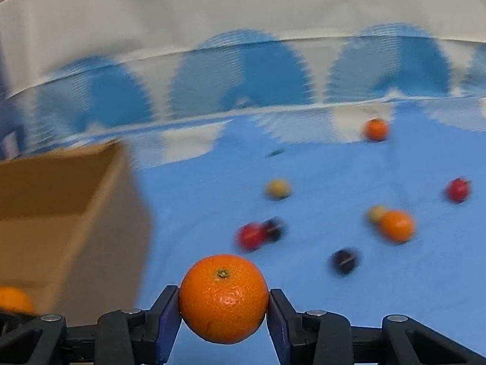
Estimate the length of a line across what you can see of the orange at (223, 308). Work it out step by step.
Real size ≈ 3.4 cm
Endpoints: (223, 254), (223, 343)
Apparent size = 343 − 254 = 89 px
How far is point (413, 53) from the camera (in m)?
0.581
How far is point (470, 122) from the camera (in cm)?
52.5
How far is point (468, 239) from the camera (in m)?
0.353
